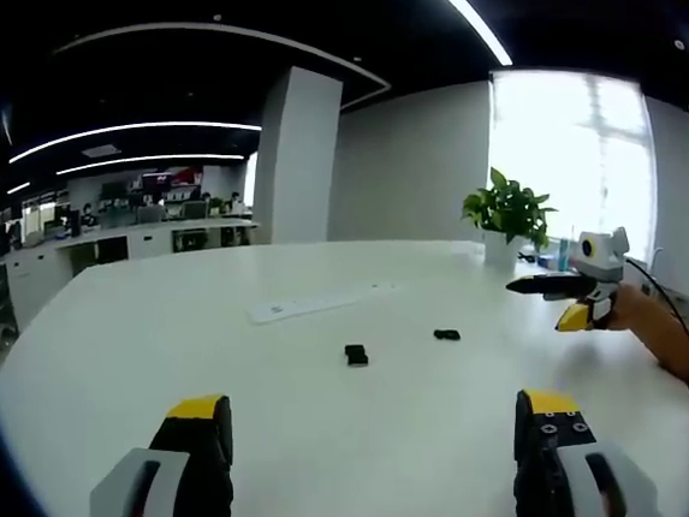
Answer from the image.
Guess how far the white table located at (x=153, y=338) is from the lens.
Answer:
21.8 centimetres.
Depth reading at the surface at (x=447, y=272)?
Answer:
60.1 centimetres.
Give me the depth of the surface at (x=440, y=188).
Answer:
248.9 centimetres.
Relative to the camera, is the surface at (x=468, y=480) farther off than the surface at (x=183, y=172)?
Answer:
No.
What distance is the surface at (x=440, y=136) from the camera at?
Answer:
243.6 centimetres.
